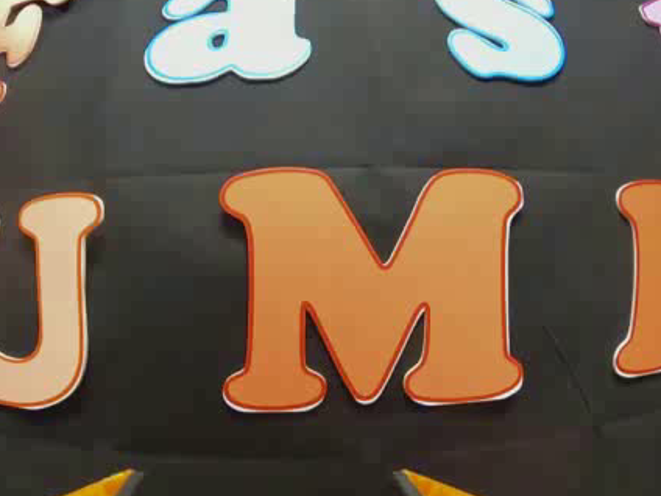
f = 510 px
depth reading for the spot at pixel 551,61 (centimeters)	67
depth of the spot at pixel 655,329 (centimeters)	61
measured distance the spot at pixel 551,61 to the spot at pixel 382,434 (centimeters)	66
